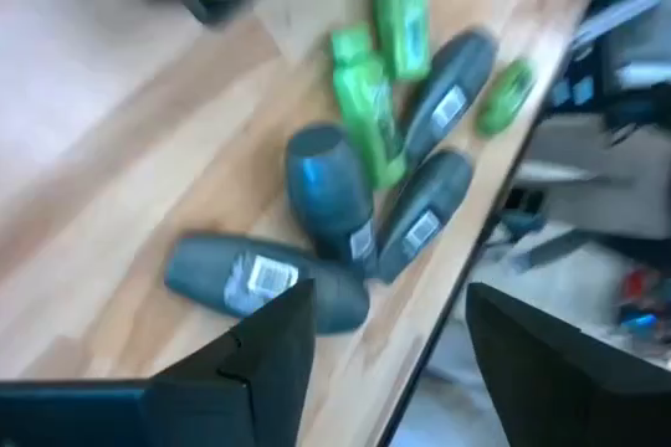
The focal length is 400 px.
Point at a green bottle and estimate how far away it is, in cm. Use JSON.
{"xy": [362, 87], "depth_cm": 23.3}
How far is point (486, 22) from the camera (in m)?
0.374
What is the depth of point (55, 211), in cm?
15.3
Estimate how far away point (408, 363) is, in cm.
37.3
